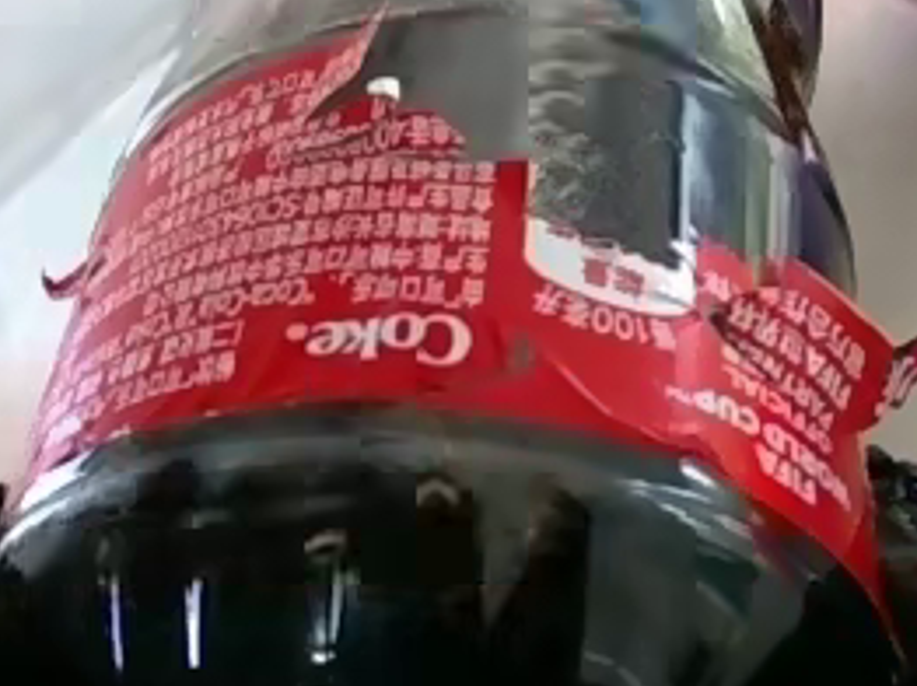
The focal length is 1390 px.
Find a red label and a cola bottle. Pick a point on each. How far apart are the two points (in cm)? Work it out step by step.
Red label: at (299, 250), depth ≈ 8.0 cm
Cola bottle: at (432, 607), depth ≈ 6.7 cm
Offset in the image plane ≈ 2.0 cm
Depth offset = 8.0 - 6.7 = 1.3 cm
Distance = √(offset in the image plane² + depth offset²) = √(2.0² + 1.3²) = 2.4 cm
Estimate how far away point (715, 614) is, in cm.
6.9
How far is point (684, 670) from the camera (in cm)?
6.9
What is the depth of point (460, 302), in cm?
7.5
